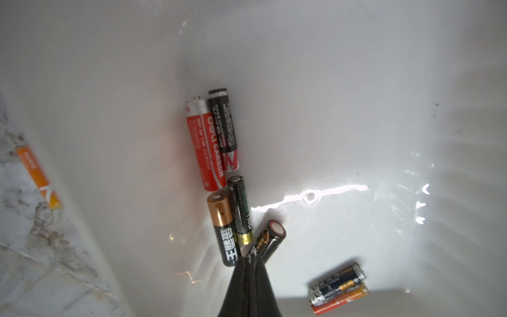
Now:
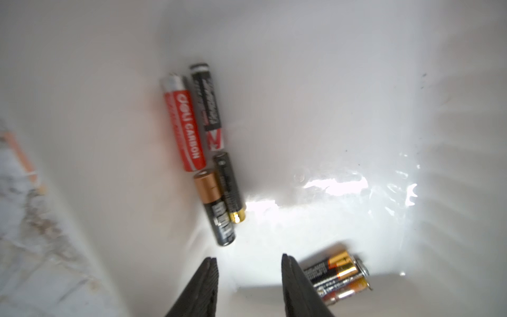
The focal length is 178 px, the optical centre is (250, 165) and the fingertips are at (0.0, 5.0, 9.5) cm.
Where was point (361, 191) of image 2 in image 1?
[369, 210]
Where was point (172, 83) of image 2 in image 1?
[197, 107]
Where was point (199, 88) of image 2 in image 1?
[219, 112]
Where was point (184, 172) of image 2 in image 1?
[200, 190]
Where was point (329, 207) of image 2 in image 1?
[337, 225]
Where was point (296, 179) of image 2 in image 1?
[305, 197]
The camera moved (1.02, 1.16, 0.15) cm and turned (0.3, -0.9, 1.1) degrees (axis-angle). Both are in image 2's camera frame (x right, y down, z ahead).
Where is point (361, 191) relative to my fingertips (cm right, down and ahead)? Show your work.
In image 1: (369, 210)
Lens distortion: small
Without the rotation = (369, 210) rotated by (-0.3, 0.9, -1.1) degrees = (374, 209)
Parallax in y = 209 − 191 = 18 px
Pixels from centre = 209 − 165 = 44 px
Depth = (focal length × move down − pixels from centre × move ahead) ÷ parallax = (178 × 1.16 − 44 × 0.15) ÷ 18 = (206.48 − 6.6) ÷ 18 = 199.88 ÷ 18 = 11.1 cm
Right of the camera = (x − centre x) × depth ÷ focal length = (361 − 250) × 11.1 ÷ 178 = 6.9 cm
Down from the camera = (y − centre y) × depth ÷ focal length = (191 − 165) × 11.1 ÷ 178 = 1.6 cm
From the fingertips = (right, down, depth) − fingertips = (6.9, 1.6, 11.1) − (0.0, 5.0, 9.5) = (6.9, -3.4, 1.6) cm
Between the fingers? no
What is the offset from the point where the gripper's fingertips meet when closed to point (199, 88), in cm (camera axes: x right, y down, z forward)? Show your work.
In image 1: (219, 112)
Lens distortion: small
Without the rotation = (219, 112) rotated by (-0.3, 0.9, -1.1) degrees = (221, 114)
Parallax in y = 114 − 88 = 26 px
Pixels from centre = 114 − 165 = -51 px
Depth = (focal length × move down − pixels from centre × move ahead) ÷ parallax = (178 × 1.16 − (-51) × 0.15) ÷ 26 = (206.48 − (-7.65)) ÷ 26 = 214.13 ÷ 26 = 8.2 cm
Right of the camera ≈ -2.4 cm
Down from the camera ≈ -3.3 cm
From the fingertips = (right, down, depth) − fingertips = (-2.4, -3.3, 8.2) − (0.0, 5.0, 9.5) = (-2.4, -8.3, -1.3) cm
Between the fingers? no
